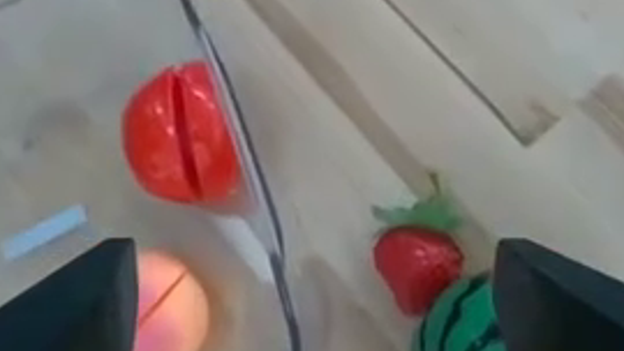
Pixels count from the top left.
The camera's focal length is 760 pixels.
### In screen terms, is the red tomato @ x=179, y=137 up or down from the peach?
up

### Is the red tomato @ x=179, y=137 thinner than 7.1 cm across? (Y/N)
Y

